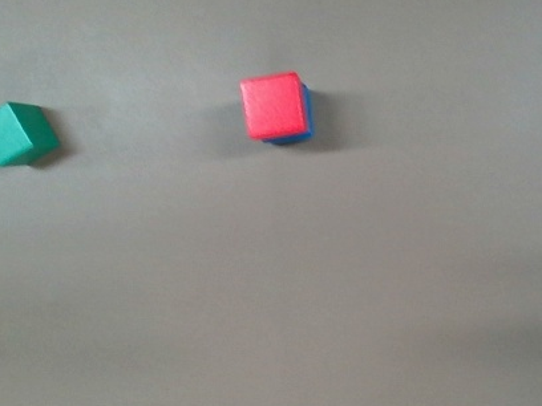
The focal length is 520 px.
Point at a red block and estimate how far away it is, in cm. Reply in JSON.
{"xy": [275, 98], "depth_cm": 44.1}
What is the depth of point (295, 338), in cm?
59.1
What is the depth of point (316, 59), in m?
0.519
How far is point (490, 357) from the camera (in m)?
0.572
